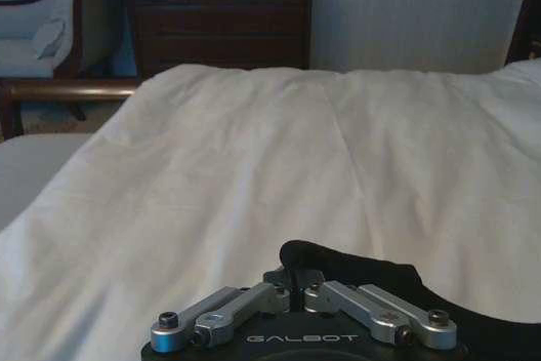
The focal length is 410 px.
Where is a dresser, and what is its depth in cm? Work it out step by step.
Location: (217, 14)
Opposite edges: (130, 21), (310, 15)
Apparent span = sqrt((310 - 130)^2 + (21 - 15)^2) = 180 px
Real span ≈ 111.6 cm
Depth = focal length * real span / apparent span = 410 * 111.6 / 180 = 254.2 cm
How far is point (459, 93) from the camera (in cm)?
102.8
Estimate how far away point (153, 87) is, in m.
1.001
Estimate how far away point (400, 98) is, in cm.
95.4
